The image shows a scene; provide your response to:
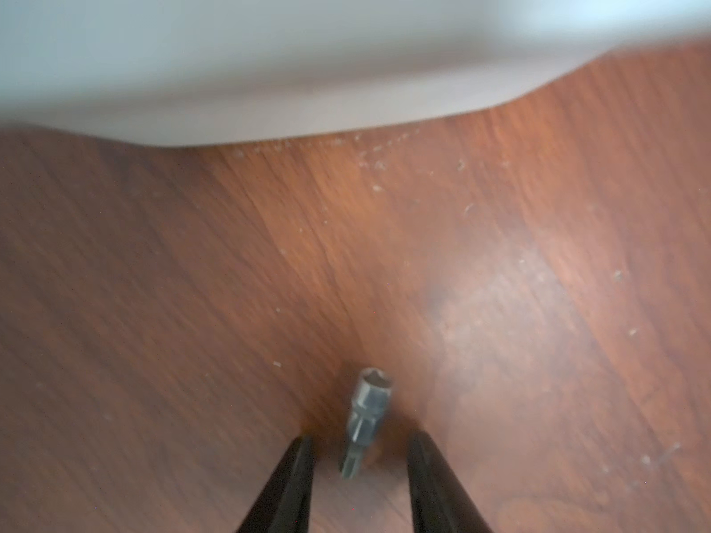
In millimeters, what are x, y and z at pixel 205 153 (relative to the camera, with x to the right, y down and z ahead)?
(-41, -29, 83)

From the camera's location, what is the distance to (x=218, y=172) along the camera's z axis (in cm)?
8.4

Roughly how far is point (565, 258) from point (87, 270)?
0.14 m

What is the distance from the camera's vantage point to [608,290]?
8.7 cm

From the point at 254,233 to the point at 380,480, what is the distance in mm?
85

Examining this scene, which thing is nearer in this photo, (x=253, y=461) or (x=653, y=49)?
(x=653, y=49)

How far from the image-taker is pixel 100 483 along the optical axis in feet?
0.33

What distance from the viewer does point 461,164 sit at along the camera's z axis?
0.08 m

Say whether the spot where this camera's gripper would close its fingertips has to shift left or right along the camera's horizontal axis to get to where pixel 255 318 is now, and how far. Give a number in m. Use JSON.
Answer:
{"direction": "left", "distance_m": 0.033}

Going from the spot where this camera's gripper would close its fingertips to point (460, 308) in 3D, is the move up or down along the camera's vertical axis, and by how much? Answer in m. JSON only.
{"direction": "up", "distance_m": 0.040}

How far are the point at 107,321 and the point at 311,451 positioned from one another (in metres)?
0.07

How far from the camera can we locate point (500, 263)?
8.6 centimetres

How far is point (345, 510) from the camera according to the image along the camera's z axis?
10.1 cm

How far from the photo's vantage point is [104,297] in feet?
0.30

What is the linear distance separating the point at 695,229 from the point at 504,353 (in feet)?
0.21

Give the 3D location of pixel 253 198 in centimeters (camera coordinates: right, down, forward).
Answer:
(-2.8, -1.8, 8.5)

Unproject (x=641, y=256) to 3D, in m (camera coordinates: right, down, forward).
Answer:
(0.084, -0.003, 0.085)

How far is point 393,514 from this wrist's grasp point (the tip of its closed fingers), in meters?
0.03

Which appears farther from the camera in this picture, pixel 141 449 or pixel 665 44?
pixel 141 449

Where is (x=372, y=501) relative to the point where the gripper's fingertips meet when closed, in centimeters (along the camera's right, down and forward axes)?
(0.3, 2.3, 0.6)

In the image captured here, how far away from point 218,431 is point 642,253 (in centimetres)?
13.9

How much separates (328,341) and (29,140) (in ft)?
0.31

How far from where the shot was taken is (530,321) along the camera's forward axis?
89mm

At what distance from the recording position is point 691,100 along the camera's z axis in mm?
77
